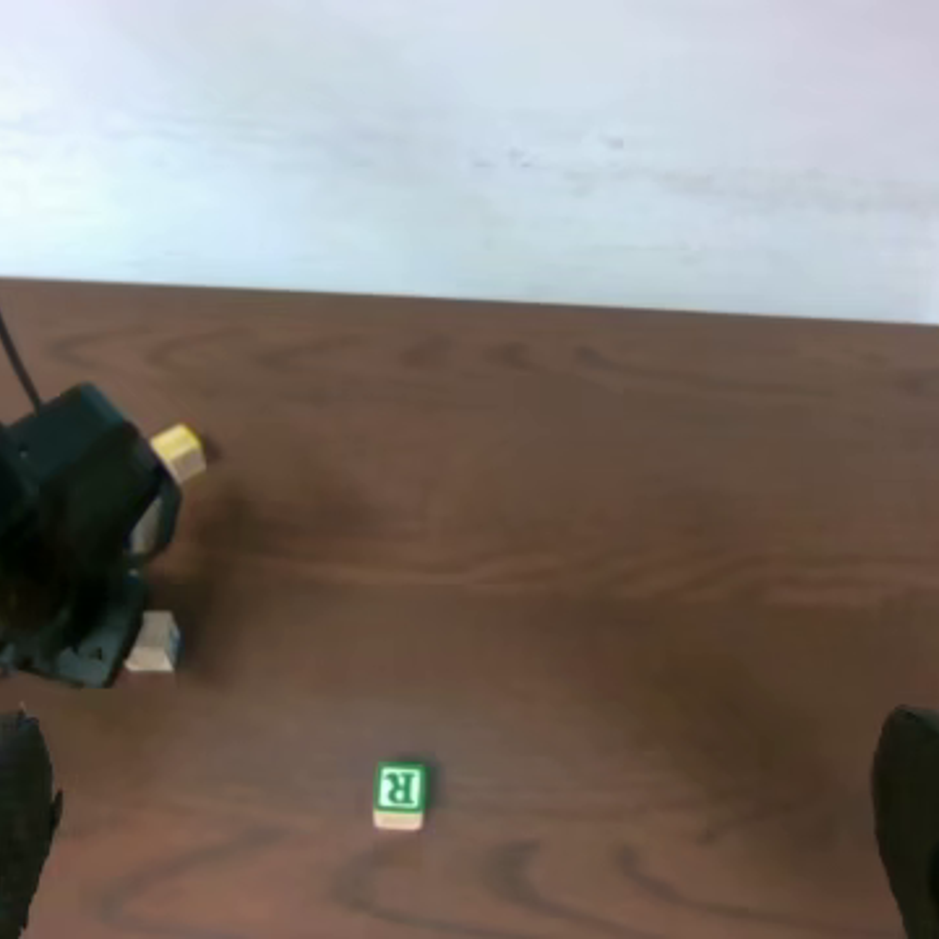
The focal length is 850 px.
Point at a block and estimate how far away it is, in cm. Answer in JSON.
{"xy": [400, 778], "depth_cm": 51.4}
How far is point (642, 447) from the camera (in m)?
0.74
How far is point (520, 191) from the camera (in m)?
0.79
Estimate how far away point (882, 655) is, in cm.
61.8
